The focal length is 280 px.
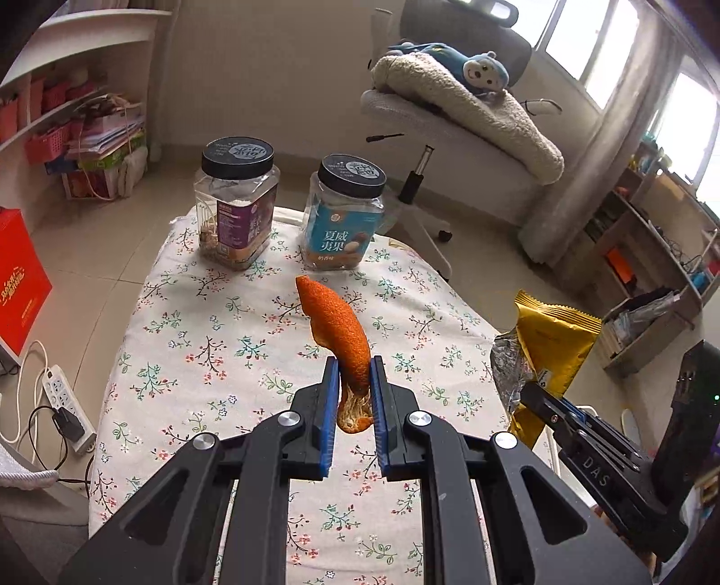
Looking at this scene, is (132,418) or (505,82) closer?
(132,418)

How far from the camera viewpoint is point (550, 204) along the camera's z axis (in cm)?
116.2

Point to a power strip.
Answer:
(65,402)

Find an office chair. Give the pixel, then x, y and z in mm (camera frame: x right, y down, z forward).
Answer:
(430, 126), at (168, -377, 509)

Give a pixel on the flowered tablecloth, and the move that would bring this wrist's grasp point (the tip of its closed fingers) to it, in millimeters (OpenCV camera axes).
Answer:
(216,342), offset (-163, 18, 167)

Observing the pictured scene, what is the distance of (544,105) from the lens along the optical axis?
518 mm

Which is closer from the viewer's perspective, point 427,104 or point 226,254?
point 226,254

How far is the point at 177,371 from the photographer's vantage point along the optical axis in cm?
25.6

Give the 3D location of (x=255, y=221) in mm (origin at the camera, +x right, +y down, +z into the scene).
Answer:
(-129, -100, 337)

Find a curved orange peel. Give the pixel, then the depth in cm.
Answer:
(335, 322), 11.9 cm

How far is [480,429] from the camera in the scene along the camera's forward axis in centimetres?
32.3

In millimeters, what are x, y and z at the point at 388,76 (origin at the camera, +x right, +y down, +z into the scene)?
(77, -498, 475)

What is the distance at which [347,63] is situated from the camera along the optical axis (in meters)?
0.810

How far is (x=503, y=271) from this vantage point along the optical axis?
1.193 metres

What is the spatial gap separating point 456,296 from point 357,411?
49.4 cm

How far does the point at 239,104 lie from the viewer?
0.874 metres

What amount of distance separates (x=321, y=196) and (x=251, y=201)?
3.51 inches

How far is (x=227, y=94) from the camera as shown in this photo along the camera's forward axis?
2.702 feet

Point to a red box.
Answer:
[18,279]

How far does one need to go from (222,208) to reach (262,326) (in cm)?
15.5

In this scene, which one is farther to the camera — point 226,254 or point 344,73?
point 344,73

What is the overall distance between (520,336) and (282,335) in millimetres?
263
